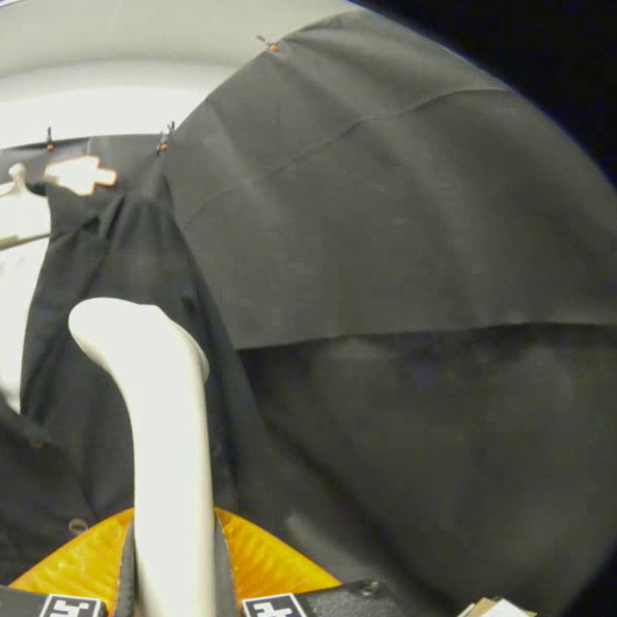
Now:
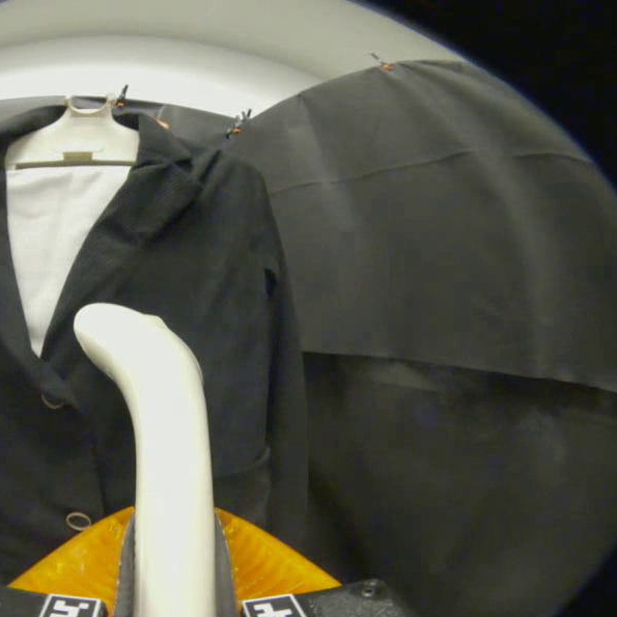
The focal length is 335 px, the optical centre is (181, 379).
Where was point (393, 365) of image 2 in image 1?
[347, 341]
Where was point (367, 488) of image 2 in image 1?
[358, 461]
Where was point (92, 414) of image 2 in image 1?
[67, 444]
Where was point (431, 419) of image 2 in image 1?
[396, 388]
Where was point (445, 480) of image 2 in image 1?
[426, 442]
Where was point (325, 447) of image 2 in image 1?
[310, 430]
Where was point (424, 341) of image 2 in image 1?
[368, 317]
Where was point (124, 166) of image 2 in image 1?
[44, 239]
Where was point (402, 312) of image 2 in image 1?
[341, 294]
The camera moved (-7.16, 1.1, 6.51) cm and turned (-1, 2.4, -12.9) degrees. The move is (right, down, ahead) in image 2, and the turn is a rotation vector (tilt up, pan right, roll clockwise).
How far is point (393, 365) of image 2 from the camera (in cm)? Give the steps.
Same point in image 1: (347, 341)
Lens distortion: too large to triangulate
Estimated depth ~ 45.0 cm
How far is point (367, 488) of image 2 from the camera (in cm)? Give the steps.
Same point in image 1: (358, 461)
Lens distortion: too large to triangulate
Estimated depth ~ 50.9 cm
